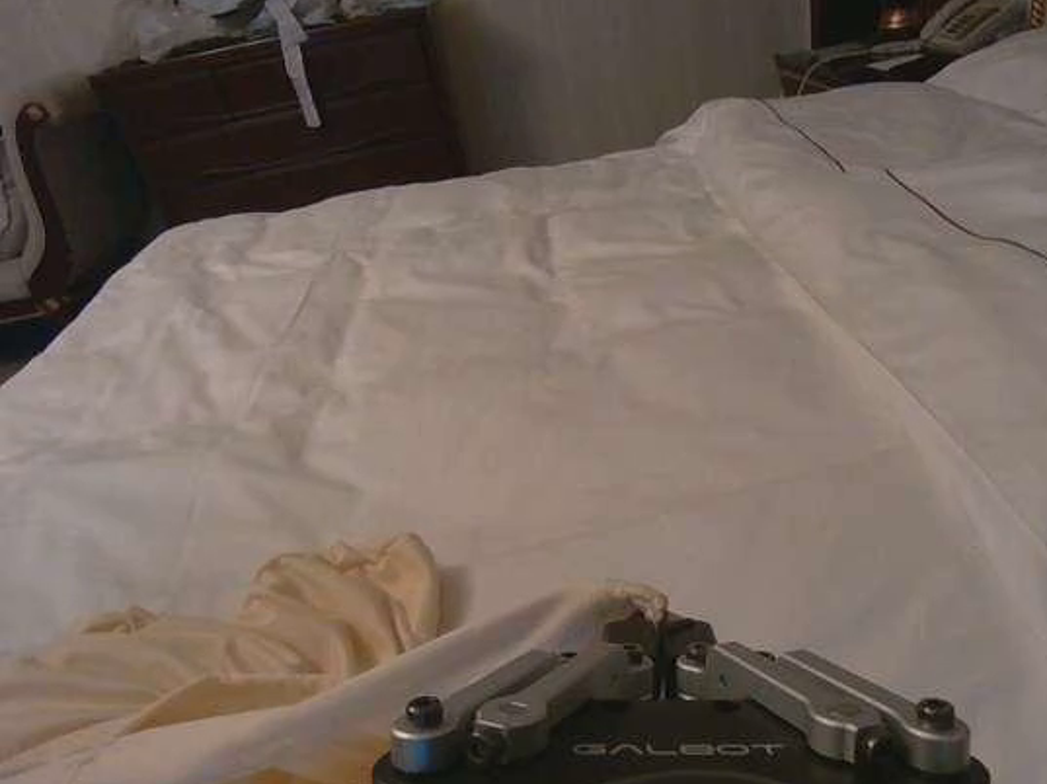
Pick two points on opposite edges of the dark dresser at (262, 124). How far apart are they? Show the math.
True size ≈ 113.3 cm
Edges: (132, 149), (441, 91)
Size in pixels = √((441 - 132)² + (149 - 91)²) = 314 px
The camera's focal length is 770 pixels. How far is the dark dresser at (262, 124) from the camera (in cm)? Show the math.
Distance = focal length × true size / size in pixels = 770 × 113.3 / 314 = 277.8 cm
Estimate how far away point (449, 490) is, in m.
0.661
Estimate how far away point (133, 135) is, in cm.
271.5
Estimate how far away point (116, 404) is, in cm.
90.8
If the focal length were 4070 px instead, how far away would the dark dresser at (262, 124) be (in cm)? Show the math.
Distance = focal length × true size / size in pixels = 4070 × 113.3 / 314 = 1468.6 cm
